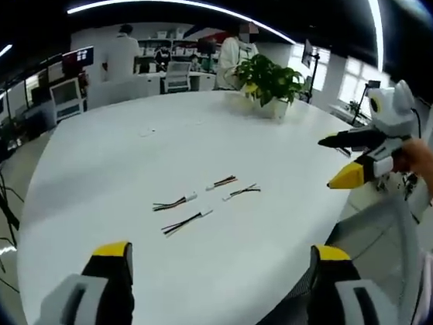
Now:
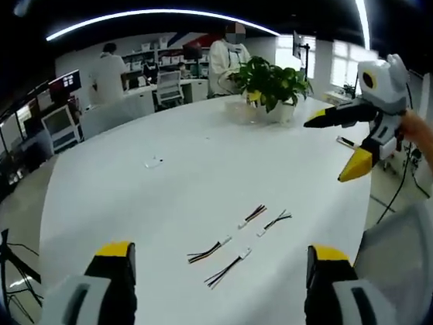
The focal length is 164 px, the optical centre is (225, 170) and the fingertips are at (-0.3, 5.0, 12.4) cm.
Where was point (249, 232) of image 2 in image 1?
[215, 195]
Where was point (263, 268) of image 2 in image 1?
[222, 228]
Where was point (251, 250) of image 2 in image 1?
[213, 210]
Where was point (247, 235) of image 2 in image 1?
[212, 197]
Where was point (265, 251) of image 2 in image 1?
[227, 214]
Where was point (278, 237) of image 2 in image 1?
[242, 205]
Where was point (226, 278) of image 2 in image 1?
[183, 229]
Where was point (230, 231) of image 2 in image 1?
[198, 190]
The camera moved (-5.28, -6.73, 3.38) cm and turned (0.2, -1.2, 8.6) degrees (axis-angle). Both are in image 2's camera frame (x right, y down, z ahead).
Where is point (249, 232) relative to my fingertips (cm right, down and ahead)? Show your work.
Match in image 1: (215, 195)
Lens distortion: too large to triangulate
Depth: about 30.5 cm
Right of the camera: about 4.8 cm
Down from the camera: about 12.2 cm
From the fingertips = (right, down, depth) - fingertips = (4.8, 12.2, 30.5) - (-0.3, 5.0, 12.4) = (5.1, 7.2, 18.1) cm
Between the fingers? no
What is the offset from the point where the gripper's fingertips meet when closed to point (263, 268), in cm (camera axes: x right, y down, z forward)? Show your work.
Match in image 1: (222, 228)
Lens distortion: too large to triangulate
Depth: about 24.0 cm
Right of the camera: about 6.6 cm
Down from the camera: about 17.0 cm
From the fingertips = (right, down, depth) - fingertips = (6.6, 17.0, 24.0) - (-0.3, 5.0, 12.4) = (6.9, 12.0, 11.6) cm
Between the fingers? no
